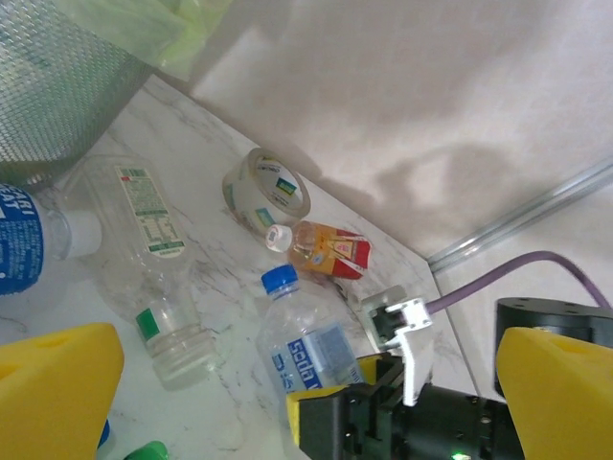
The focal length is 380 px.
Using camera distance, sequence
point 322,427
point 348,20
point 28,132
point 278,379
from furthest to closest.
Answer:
point 348,20 → point 278,379 → point 322,427 → point 28,132

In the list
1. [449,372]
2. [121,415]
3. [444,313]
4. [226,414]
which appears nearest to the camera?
[121,415]

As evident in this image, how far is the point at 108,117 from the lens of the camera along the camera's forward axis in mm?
251

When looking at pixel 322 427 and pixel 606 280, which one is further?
pixel 606 280

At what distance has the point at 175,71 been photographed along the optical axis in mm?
204

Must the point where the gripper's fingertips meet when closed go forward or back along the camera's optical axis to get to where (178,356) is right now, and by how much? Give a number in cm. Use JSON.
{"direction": "forward", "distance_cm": 14.9}

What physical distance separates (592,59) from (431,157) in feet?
0.82

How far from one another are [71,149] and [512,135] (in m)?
0.63

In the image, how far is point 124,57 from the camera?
19.6cm

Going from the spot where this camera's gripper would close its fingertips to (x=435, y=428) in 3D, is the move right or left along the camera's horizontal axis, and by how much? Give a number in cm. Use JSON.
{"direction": "right", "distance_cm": 8.4}

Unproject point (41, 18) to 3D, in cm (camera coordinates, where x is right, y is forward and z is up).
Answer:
(-10.8, 15.2, 8.6)

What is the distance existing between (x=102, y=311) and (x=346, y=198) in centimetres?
49.3

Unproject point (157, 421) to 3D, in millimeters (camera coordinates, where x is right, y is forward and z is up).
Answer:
(-100, 251, -130)

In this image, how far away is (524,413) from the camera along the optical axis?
0.280 ft

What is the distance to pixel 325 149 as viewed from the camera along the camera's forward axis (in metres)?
0.60

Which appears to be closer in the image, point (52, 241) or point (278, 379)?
point (52, 241)

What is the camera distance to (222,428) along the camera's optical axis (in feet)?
0.93

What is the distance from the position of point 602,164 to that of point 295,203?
60.6 centimetres

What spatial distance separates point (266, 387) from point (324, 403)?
3.54 inches

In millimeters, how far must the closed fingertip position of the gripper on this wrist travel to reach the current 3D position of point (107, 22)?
158

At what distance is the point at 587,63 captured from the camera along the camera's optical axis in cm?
52.7

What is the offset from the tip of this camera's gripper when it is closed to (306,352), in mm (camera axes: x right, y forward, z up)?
(0, 204, -69)

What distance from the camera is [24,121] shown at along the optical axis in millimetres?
200

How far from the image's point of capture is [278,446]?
30.9 cm

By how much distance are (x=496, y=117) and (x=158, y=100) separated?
495mm

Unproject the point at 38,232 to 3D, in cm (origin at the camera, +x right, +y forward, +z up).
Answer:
(-14.4, 20.1, -0.2)

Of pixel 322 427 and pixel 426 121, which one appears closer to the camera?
pixel 322 427
